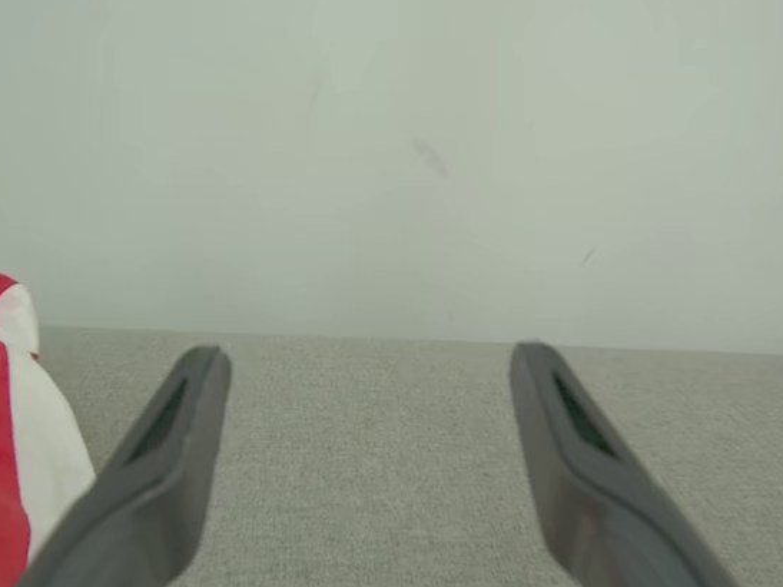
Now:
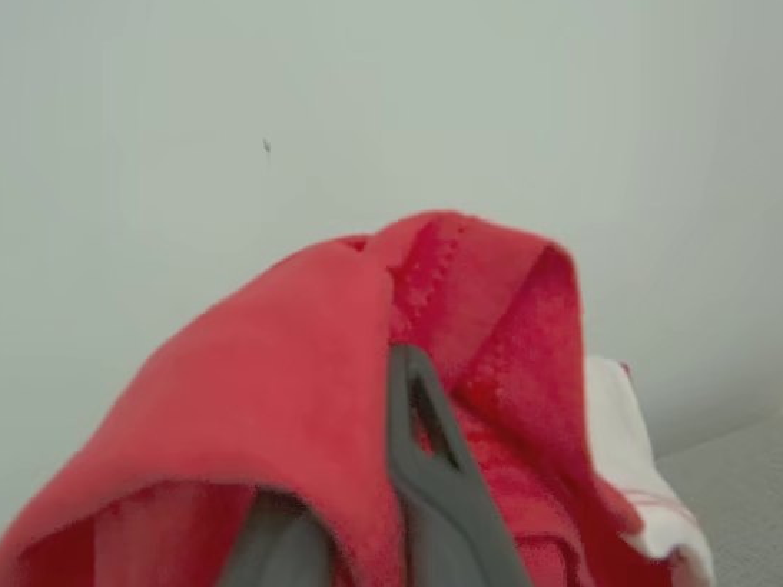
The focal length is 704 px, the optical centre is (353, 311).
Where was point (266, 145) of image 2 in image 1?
out of view
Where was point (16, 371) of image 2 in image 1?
[152, 90]
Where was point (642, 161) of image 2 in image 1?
[767, 78]
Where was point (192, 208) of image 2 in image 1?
out of view
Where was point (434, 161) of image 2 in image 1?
[565, 12]
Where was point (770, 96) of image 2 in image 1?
out of view
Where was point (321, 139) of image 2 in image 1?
out of view
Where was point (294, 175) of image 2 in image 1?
out of view
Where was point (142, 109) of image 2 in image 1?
out of view
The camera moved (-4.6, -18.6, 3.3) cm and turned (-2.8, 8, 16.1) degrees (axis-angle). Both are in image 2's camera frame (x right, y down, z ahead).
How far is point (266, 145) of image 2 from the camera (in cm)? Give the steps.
Match in image 1: out of view, so can't triangulate
Depth by eye ~ 49.5 cm
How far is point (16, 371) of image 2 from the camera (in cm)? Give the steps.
Match in image 1: (152, 90)
Lens distortion: small
Corrected for the turn = (152, 90) rotated by (2.8, -8, -16.1) degrees = (-26, 122)
Parallax in y = 122 - 371 = -249 px
Pixels from centre = 122 - 311 = -189 px
Depth = (focal length * move down - pixels from centre * move ahead) / parallax = (704 * (-18.6) - (-189) * 3.3) / (-249) = (-13094.4 - (-623.7)) / (-249) = -12470.7 / (-249) = 50.1 cm
